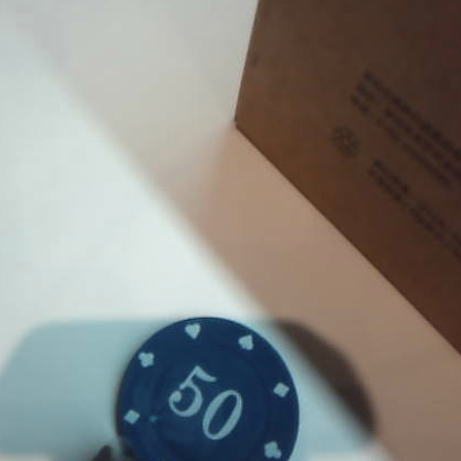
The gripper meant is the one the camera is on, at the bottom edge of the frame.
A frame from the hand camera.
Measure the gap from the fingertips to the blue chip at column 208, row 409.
2.2cm.
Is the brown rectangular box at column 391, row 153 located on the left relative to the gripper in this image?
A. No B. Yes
A. No
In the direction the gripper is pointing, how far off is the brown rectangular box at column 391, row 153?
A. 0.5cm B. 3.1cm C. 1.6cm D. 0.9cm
B. 3.1cm
